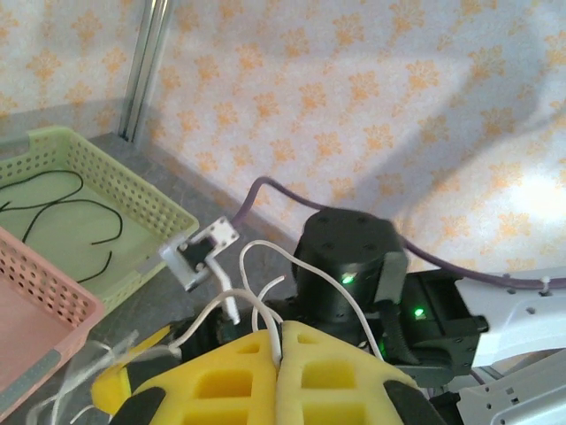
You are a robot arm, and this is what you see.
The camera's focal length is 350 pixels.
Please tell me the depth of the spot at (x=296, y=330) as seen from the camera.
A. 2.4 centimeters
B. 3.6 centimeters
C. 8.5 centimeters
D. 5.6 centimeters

C.

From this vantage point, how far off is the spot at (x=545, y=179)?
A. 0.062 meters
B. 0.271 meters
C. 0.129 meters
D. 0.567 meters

D.

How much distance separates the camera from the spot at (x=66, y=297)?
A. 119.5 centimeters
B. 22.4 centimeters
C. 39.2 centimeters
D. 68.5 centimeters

C.

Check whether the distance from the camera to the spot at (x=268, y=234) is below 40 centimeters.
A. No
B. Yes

A.

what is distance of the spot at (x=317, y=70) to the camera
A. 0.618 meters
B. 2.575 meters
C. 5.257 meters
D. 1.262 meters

A.

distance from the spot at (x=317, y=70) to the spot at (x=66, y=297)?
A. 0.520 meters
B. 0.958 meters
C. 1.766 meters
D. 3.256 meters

A.

